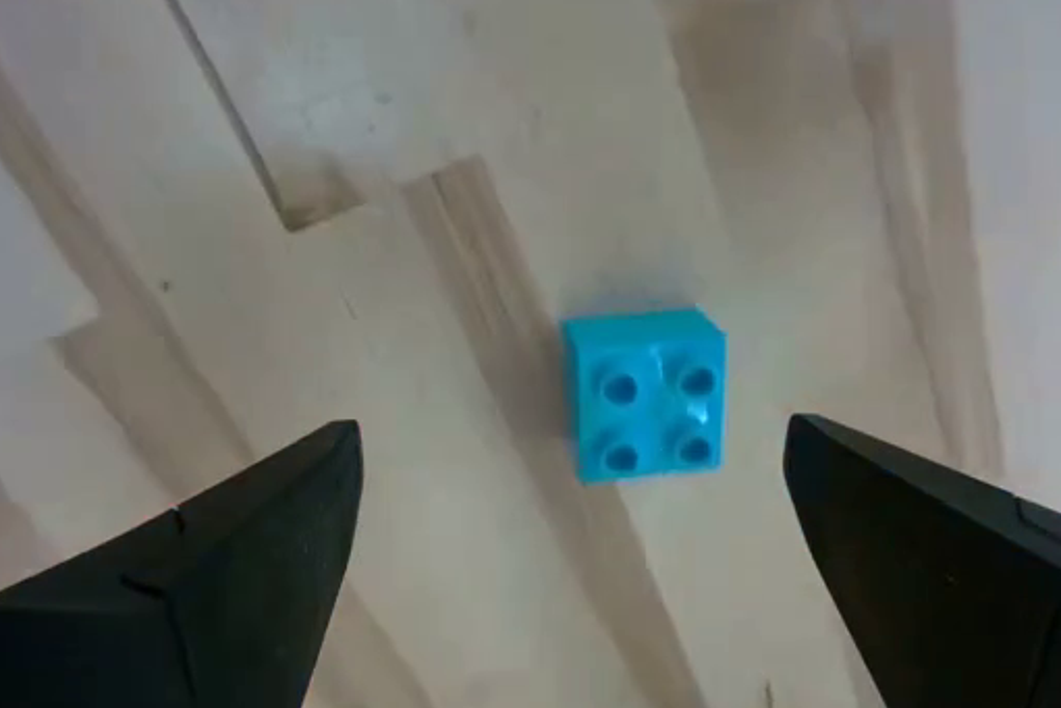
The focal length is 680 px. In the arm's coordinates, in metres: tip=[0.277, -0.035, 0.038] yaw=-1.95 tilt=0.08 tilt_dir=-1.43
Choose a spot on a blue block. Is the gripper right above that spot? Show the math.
Blue block: pixel (646, 358)
Going straight down, the gripper lands at: (564, 373)
Offset right in the image ≈ 0.017 m
Offset up in the image ≈ 0.004 m
Image right, in the arm's axes = (cos(yaw), sin(yaw)) = (cos(-1.95), sin(-1.95)) = (-0.370, -0.929)
Image up, in the arm's axes = (-sin(yaw), cos(yaw)) = (0.929, -0.370)
Move = offset right × image right + offset up × image up = 0.017 × (-0.370, -0.929) + 0.004 × (0.929, -0.370) = (-0.003, -0.017) m
Goal = tip + move = (0.277, -0.035) + (-0.003, -0.017) = (0.274, -0.052) m
Length of the move = √((-0.003)² + (-0.017)²) = 0.017 m
Lined up (within 0.02 m)? 0.017 < 0.02, so yes
